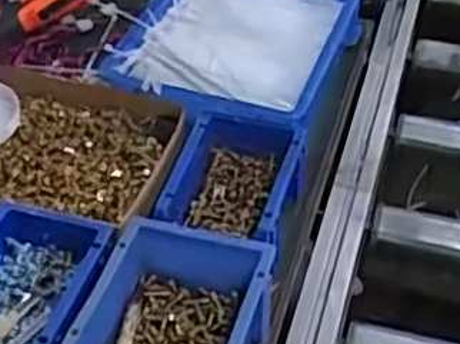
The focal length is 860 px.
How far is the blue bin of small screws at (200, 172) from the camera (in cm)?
76.7
